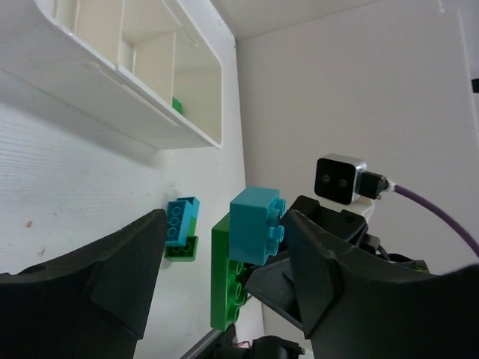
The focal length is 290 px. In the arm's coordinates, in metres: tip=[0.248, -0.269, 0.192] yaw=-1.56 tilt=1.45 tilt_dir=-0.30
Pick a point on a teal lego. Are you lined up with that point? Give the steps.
Teal lego: pixel (257, 211)
Going straight down, the gripper lands at: (229, 215)
Error right in the image ≈ -0.001 m
Error up in the image ≈ 0.001 m
Image right, in the arm's axes = (cos(yaw), sin(yaw)) = (cos(-1.56), sin(-1.56)) = (0.011, -1.000)
Image up, in the arm's axes = (-sin(yaw), cos(yaw)) = (1.000, 0.011)
Move = error right * image right + error up * image up = -0.001 * (0.011, -1.000) + 0.001 * (1.000, 0.011) = (0.001, 0.001) m
Target = tip + move = (0.248, -0.269) + (0.001, 0.001) = (0.249, -0.268) m
Distance to move = sqrt(0.001^2 + 0.001^2) = 0.001 m
Lined up (within 0.02 m)? 0.001 < 0.02, so yes
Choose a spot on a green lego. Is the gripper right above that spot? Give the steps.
Green lego: pixel (228, 293)
Going straight down, the gripper lands at: (229, 215)
Error right in the image ≈ 0.029 m
Error up in the image ≈ -0.037 m
Image right, in the arm's axes = (cos(yaw), sin(yaw)) = (cos(-1.56), sin(-1.56)) = (0.011, -1.000)
Image up, in the arm's axes = (-sin(yaw), cos(yaw)) = (1.000, 0.011)
Move = error right * image right + error up * image up = 0.029 * (0.011, -1.000) + (-0.037) * (1.000, 0.011) = (-0.037, -0.029) m
Target = tip + move = (0.248, -0.269) + (-0.037, -0.029) = (0.211, -0.298) m
Distance to move = sqrt((-0.037)^2 + (-0.029)^2) = 0.047 m
Lined up (within 0.02 m)? 0.047 >= 0.02, so no
